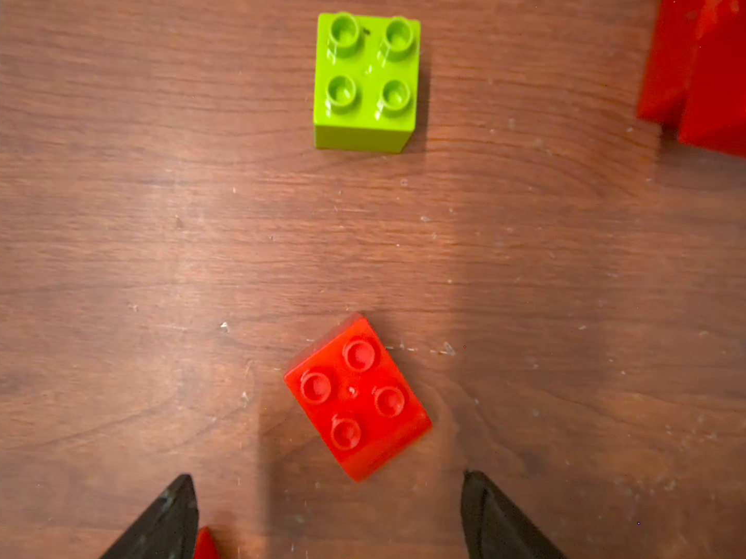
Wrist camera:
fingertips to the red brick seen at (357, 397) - 2.6 centimeters.
